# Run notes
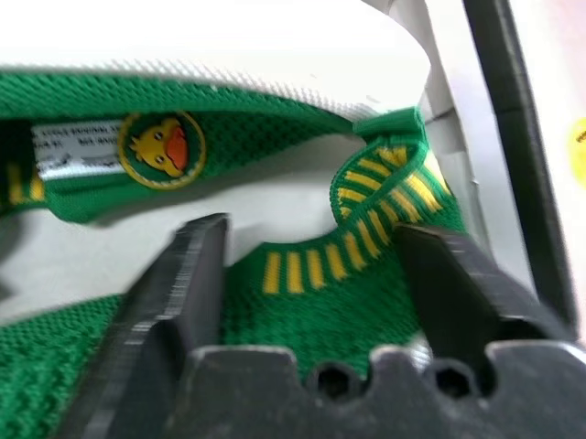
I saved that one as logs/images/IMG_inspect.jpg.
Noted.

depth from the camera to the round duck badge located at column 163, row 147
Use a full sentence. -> As far as I can tell, the round duck badge located at column 163, row 147 is 114 millimetres from the camera.
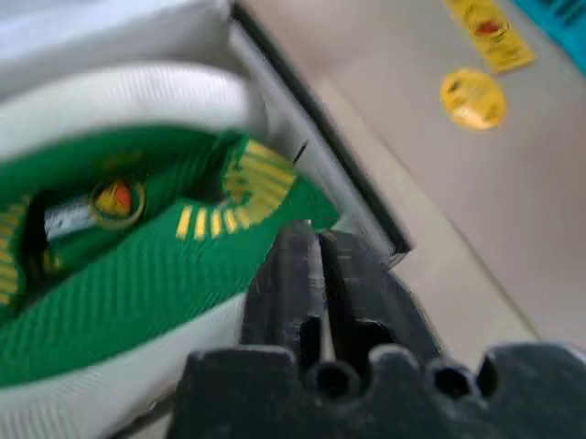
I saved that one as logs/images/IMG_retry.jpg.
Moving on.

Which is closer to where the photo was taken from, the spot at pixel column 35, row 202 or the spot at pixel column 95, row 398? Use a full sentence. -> Of the two, the spot at pixel column 35, row 202 and the spot at pixel column 95, row 398, the one nearest the camera is the spot at pixel column 95, row 398.
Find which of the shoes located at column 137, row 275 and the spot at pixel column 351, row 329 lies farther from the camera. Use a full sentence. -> Comparing the shoes located at column 137, row 275 with the spot at pixel column 351, row 329, the object at greater depth is the shoes located at column 137, row 275.
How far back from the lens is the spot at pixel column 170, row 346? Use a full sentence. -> From the lens, the spot at pixel column 170, row 346 is about 115 millimetres away.
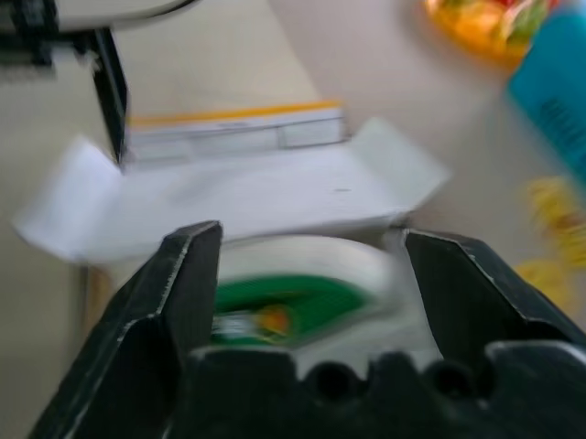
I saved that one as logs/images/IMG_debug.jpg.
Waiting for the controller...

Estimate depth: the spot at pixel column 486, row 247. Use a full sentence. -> The picture puts the spot at pixel column 486, row 247 at a depth of 74 millimetres.
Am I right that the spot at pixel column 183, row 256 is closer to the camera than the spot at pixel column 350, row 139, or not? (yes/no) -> yes
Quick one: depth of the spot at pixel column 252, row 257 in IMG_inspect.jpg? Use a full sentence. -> The depth at the spot at pixel column 252, row 257 in IMG_inspect.jpg is 122 millimetres.
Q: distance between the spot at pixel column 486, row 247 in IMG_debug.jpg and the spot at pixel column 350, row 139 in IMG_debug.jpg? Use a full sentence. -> The actual distance between the spot at pixel column 486, row 247 in IMG_debug.jpg and the spot at pixel column 350, row 139 in IMG_debug.jpg is close to 194 millimetres.
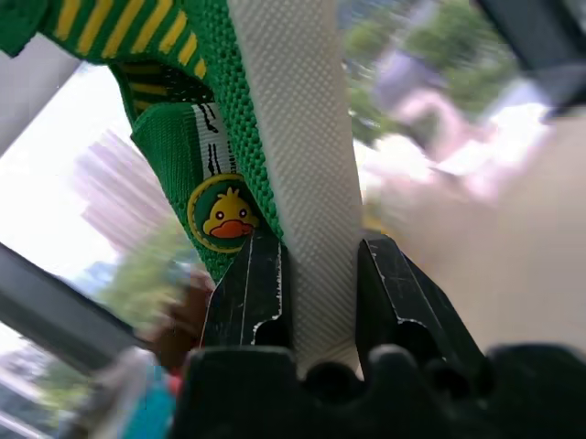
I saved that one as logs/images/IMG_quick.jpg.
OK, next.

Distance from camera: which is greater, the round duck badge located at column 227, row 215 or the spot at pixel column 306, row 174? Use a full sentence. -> Looking at the round duck badge located at column 227, row 215 and the spot at pixel column 306, row 174, the one further back is the round duck badge located at column 227, row 215.
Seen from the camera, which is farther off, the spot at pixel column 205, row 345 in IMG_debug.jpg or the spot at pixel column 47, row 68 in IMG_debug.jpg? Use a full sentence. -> Comparing how far the spot at pixel column 205, row 345 in IMG_debug.jpg and the spot at pixel column 47, row 68 in IMG_debug.jpg are from the camera, the farther is the spot at pixel column 47, row 68 in IMG_debug.jpg.
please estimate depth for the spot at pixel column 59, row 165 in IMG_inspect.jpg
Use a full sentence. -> The distance from the camera to the spot at pixel column 59, row 165 in IMG_inspect.jpg is 108 millimetres.
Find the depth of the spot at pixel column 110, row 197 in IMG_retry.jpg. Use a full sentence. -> The spot at pixel column 110, row 197 in IMG_retry.jpg appears at a camera distance of 144 millimetres.
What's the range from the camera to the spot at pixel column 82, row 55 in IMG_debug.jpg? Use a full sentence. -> Measured from the camera, the spot at pixel column 82, row 55 in IMG_debug.jpg is 181 millimetres away.
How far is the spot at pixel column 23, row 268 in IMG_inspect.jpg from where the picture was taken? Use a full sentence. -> Seen from the camera, the spot at pixel column 23, row 268 in IMG_inspect.jpg lies at a depth of 110 millimetres.
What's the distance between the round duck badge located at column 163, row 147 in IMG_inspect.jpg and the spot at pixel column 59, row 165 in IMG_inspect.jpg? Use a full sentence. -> The round duck badge located at column 163, row 147 in IMG_inspect.jpg and the spot at pixel column 59, row 165 in IMG_inspect.jpg are 31 millimetres apart.
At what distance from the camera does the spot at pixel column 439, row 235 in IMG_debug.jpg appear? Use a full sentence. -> Along the camera's viewing axis, the spot at pixel column 439, row 235 in IMG_debug.jpg is 85 millimetres out.
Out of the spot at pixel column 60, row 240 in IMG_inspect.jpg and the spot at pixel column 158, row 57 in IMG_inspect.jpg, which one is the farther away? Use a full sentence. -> Of the spot at pixel column 60, row 240 in IMG_inspect.jpg and the spot at pixel column 158, row 57 in IMG_inspect.jpg, the more remote from the camera is the spot at pixel column 60, row 240 in IMG_inspect.jpg.
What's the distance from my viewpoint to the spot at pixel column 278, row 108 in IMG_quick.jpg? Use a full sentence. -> The depth at the spot at pixel column 278, row 108 in IMG_quick.jpg is 73 millimetres.
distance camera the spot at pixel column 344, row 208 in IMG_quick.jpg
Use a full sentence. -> Looking through the camera, the spot at pixel column 344, row 208 in IMG_quick.jpg is about 77 millimetres away.
